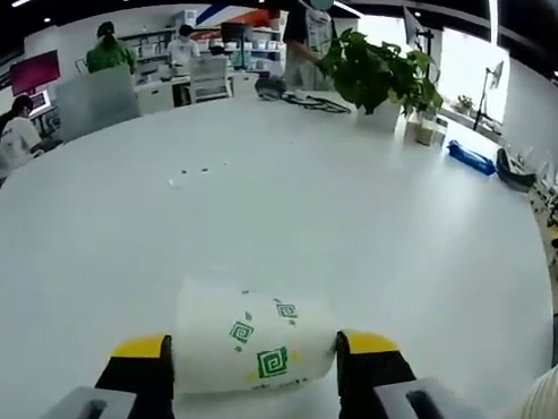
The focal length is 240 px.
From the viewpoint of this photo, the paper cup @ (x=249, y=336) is 10.1 cm away.
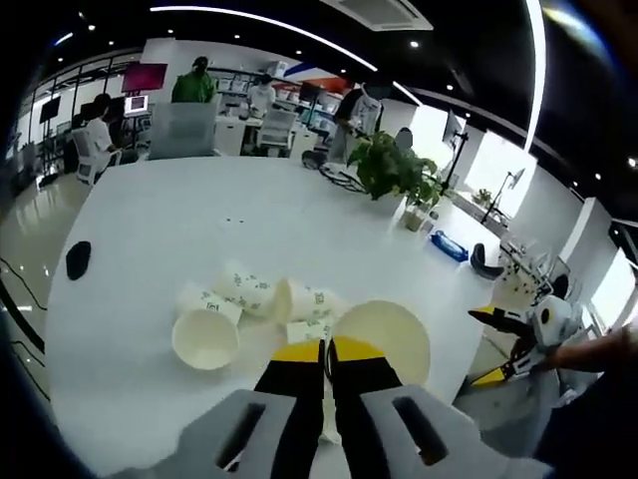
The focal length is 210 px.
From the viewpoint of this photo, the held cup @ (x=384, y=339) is 12.3 cm away.
